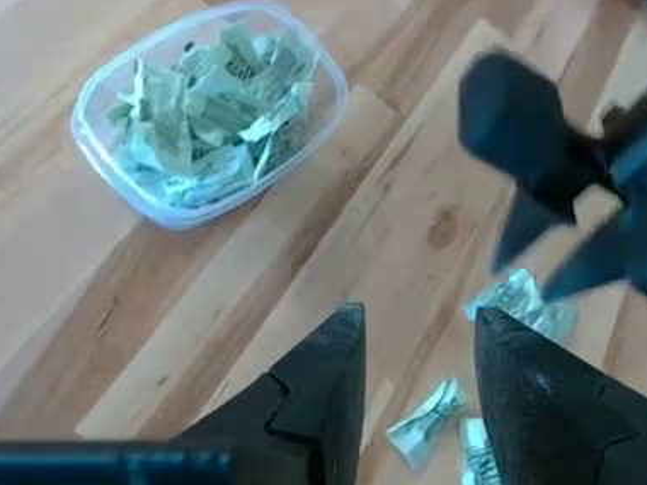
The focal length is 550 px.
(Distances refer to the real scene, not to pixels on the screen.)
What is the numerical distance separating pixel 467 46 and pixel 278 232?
23.6 cm

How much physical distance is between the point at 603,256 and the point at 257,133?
19.2 cm

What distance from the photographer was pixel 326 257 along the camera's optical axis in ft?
1.13

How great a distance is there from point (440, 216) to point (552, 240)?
3.87 inches

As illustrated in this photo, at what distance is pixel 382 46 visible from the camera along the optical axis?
0.41 metres

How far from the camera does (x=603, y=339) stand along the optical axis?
0.39 m

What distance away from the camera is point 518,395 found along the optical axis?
8.4cm

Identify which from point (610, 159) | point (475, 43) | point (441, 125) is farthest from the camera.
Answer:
point (475, 43)

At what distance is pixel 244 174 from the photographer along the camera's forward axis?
12.04 inches

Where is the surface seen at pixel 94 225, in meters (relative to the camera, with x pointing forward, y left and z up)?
(0.306, 0.121, 0.009)

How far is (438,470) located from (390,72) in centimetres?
27.7

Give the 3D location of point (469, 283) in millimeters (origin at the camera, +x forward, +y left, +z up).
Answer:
(371, -100, -28)

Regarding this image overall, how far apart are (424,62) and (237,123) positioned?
187 mm

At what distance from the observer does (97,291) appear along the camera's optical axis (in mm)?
296

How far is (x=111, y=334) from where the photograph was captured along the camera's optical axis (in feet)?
0.96

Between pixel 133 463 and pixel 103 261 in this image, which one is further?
pixel 103 261

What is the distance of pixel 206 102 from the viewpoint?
0.30 metres

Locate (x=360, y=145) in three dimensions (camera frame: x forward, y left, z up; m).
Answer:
(0.378, -0.026, 0.066)

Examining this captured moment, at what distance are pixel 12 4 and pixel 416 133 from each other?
0.26 metres

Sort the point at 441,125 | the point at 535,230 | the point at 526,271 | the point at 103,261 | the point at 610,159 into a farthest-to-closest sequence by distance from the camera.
the point at 441,125
the point at 526,271
the point at 103,261
the point at 535,230
the point at 610,159

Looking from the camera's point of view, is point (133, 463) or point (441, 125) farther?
point (441, 125)

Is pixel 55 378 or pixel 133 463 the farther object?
pixel 55 378

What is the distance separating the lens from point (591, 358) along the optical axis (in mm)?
385
